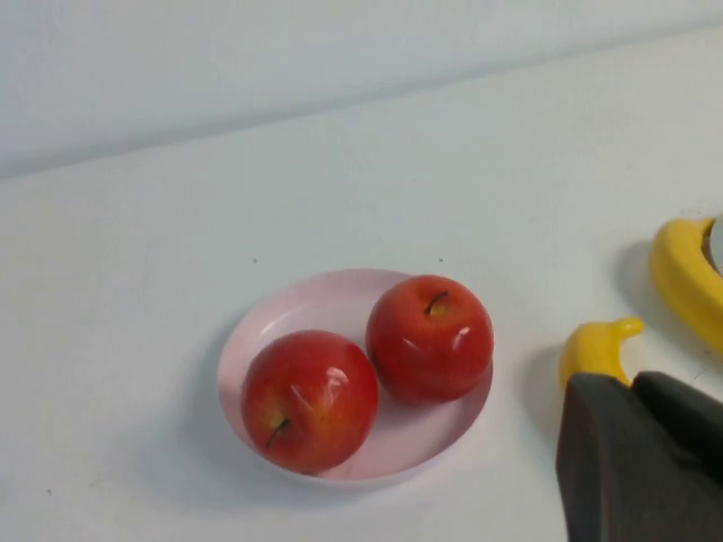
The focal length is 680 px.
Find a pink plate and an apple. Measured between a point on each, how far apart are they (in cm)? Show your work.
Pink plate: at (332, 302), depth ≈ 51.7 cm
Apple: at (310, 394), depth ≈ 36.4 cm
Gap across the image ≈ 4.5 cm
Depth gap = 51.7 − 36.4 = 15.3 cm
Total distance = √(gap across the image² + depth gap²) = √(4.5² + 15.3²) = 15.9 cm
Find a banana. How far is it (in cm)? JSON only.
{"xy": [591, 350], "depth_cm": 41.5}
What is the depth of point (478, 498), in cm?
39.5
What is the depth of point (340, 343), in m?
0.39
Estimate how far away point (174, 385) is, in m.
0.47
